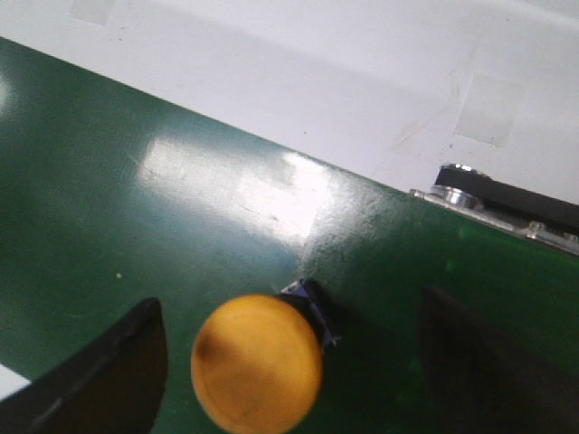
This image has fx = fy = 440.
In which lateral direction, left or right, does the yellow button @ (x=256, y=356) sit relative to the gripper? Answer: left
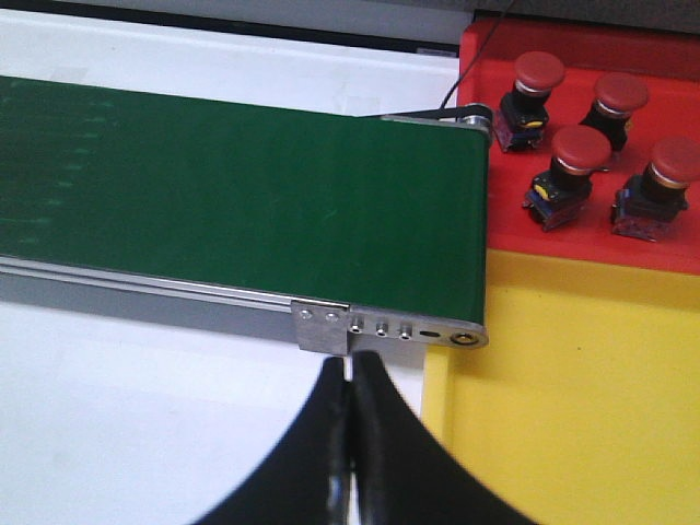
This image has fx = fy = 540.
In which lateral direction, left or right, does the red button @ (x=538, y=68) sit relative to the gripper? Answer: right
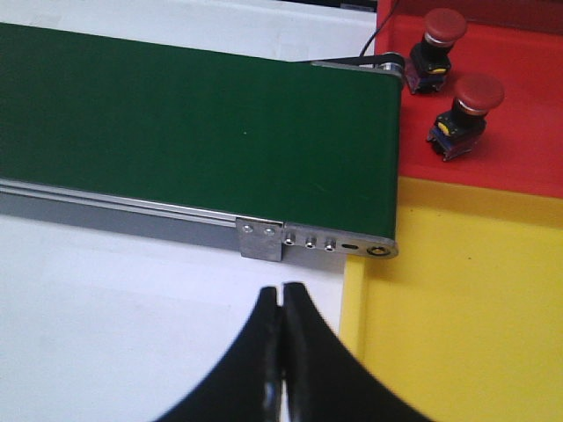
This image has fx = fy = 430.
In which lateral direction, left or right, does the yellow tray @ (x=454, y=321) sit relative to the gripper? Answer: right
